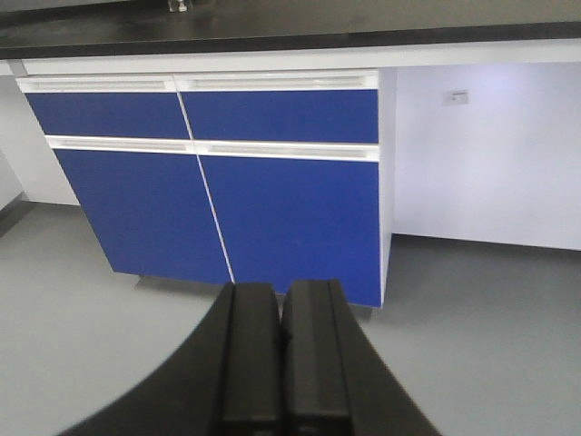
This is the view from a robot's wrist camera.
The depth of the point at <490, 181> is 117.5 centimeters.
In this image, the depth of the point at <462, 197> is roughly 122.6 centimeters.
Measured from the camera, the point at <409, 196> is 127.0 centimeters away.
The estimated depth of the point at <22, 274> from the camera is 145.4 centimeters.
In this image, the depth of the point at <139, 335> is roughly 118.5 centimeters.
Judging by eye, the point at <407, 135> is 116.5 centimeters from the camera.
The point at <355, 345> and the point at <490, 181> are 121.5 centimeters apart.
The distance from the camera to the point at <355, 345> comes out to 8.8 centimeters.
